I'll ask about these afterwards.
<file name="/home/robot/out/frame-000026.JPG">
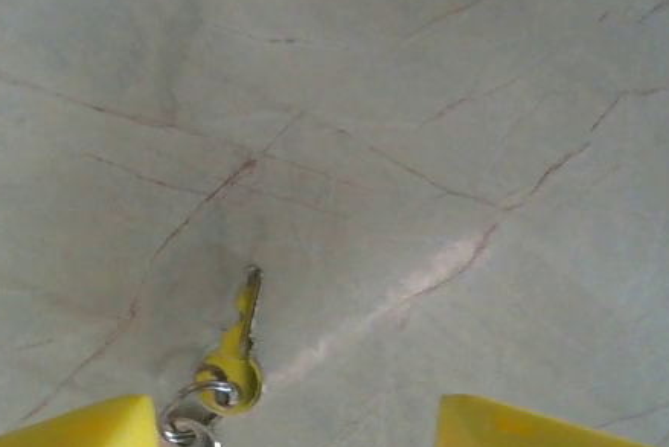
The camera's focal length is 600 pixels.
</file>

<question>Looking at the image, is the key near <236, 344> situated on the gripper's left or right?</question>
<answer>left</answer>
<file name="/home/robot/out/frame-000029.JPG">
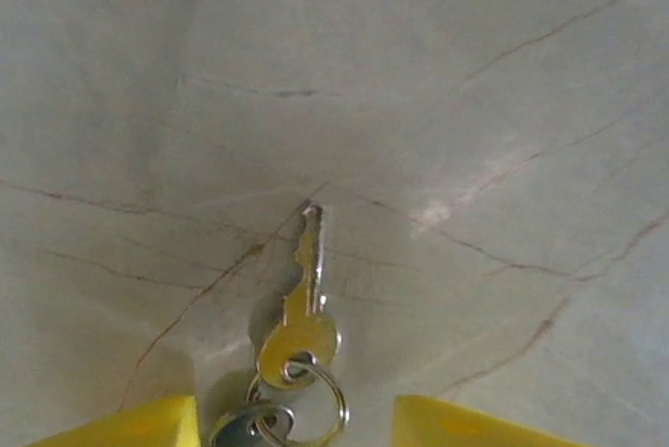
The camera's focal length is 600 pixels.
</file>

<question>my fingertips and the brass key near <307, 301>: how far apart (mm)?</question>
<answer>20</answer>
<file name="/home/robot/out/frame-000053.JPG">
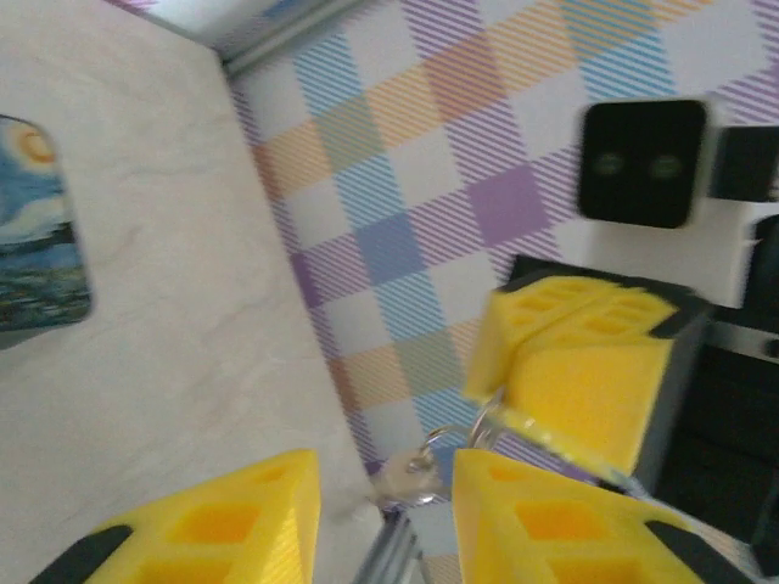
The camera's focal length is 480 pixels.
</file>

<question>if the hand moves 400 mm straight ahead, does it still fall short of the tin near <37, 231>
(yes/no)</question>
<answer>No</answer>
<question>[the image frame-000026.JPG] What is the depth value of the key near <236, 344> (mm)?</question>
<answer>119</answer>
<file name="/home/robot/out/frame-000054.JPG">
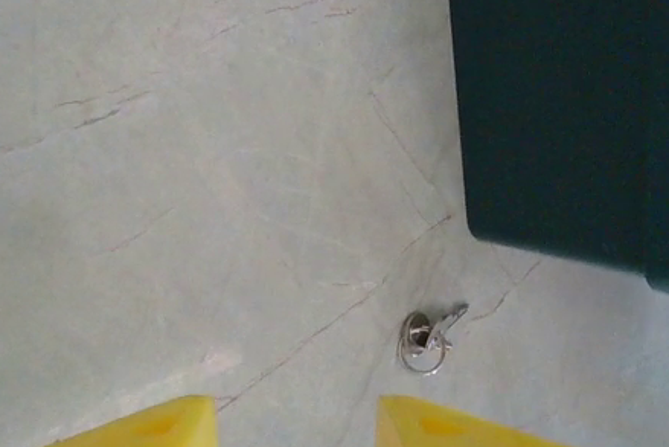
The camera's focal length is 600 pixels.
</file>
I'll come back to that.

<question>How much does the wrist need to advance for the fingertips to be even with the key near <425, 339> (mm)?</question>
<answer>97</answer>
